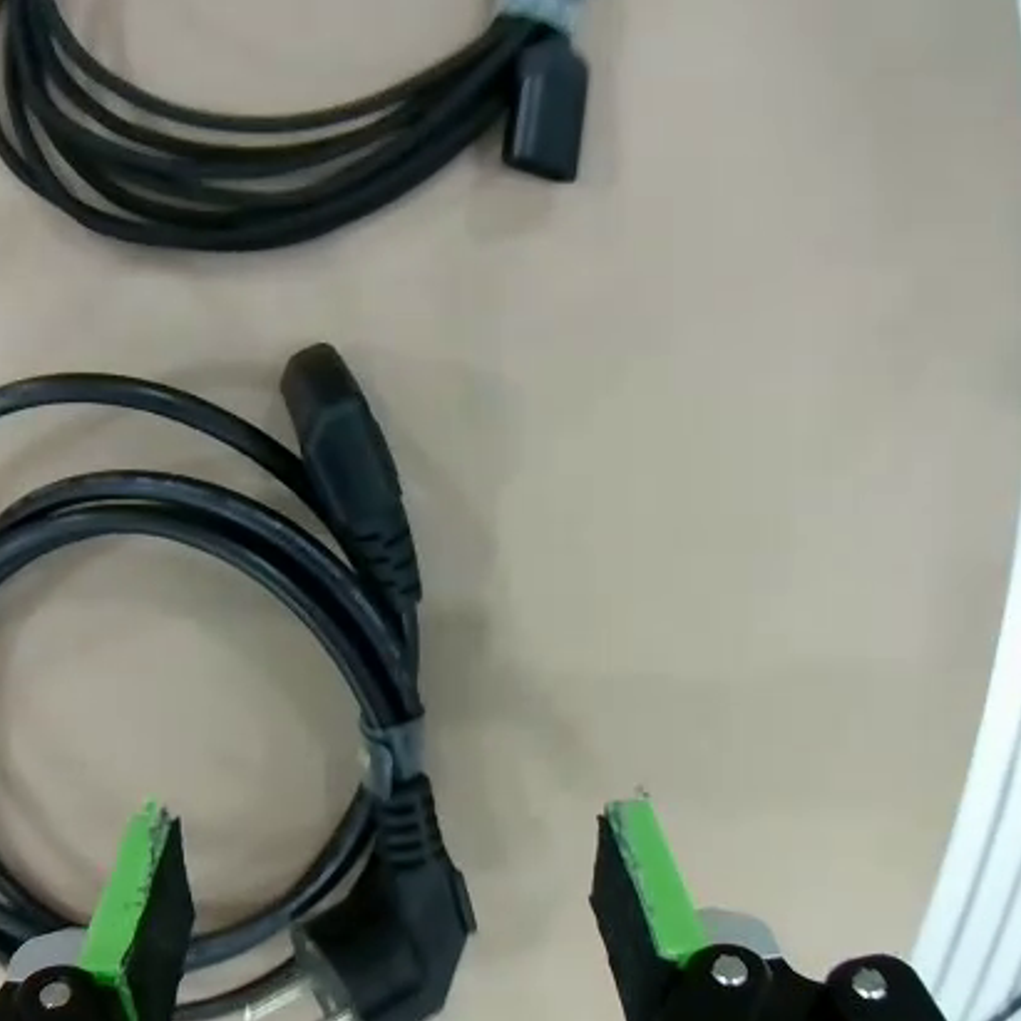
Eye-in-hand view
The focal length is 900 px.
Give the depth of the plug seen at <349, 458> relative to the camera. I need it in mm. Leave out the unit. 185
Would you mind estimating how wide the plug seen at <349, 458> is, in mm? Leave out the unit. 18
Estimate the actual length of the plug seen at <349, 458>. I need it in mm. Leave out the unit. 60
